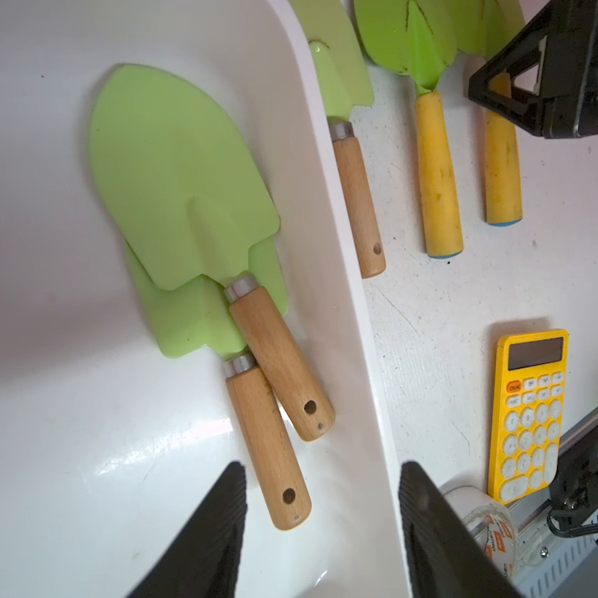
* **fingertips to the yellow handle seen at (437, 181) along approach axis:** 165 millimetres
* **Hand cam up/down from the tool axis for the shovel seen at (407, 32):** up
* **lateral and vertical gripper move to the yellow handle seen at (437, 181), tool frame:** 77 millimetres right / 51 millimetres up
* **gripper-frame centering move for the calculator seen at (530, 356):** 175 millimetres right / 80 millimetres down
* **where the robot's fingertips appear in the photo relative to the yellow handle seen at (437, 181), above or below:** below
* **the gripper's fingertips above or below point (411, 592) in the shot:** above
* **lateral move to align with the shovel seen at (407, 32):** 55 millimetres right
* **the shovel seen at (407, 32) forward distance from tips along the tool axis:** 195 millimetres
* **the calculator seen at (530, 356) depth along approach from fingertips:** 164 millimetres
